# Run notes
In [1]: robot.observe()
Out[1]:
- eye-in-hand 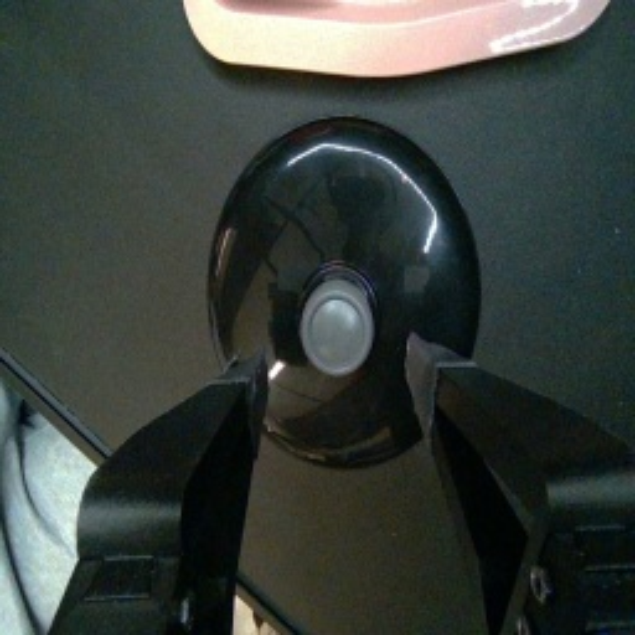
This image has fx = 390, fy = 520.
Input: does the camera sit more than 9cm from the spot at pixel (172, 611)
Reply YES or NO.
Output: NO.
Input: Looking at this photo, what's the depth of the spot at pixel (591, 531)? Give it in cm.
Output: ~7.1cm.
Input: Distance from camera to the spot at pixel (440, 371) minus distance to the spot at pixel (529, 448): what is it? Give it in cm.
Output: ~3.9cm.
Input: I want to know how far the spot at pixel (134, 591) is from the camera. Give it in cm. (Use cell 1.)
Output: ~6.7cm.
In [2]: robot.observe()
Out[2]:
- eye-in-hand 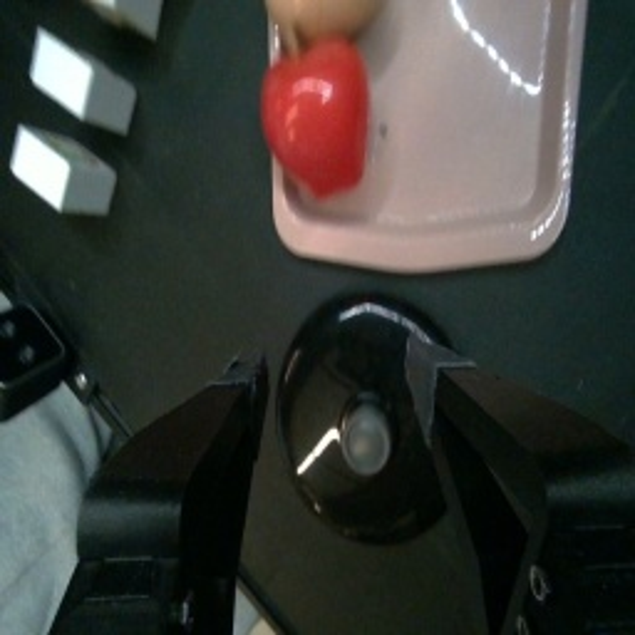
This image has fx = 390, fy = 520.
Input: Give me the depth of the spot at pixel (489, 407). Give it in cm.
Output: ~9.1cm.
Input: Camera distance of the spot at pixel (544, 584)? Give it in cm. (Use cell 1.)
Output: ~7.3cm.
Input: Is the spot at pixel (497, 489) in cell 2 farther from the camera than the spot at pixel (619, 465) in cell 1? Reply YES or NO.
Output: YES.
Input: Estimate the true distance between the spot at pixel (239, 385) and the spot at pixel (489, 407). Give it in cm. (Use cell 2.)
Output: ~6.6cm.
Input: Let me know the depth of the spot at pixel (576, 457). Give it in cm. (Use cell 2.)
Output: ~7.3cm.
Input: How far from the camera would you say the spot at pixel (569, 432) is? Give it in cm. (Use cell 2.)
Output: ~7.9cm.
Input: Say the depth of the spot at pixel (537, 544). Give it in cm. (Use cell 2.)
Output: ~7.4cm.
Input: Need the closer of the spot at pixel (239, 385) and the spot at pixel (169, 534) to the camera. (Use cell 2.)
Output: The spot at pixel (169, 534).
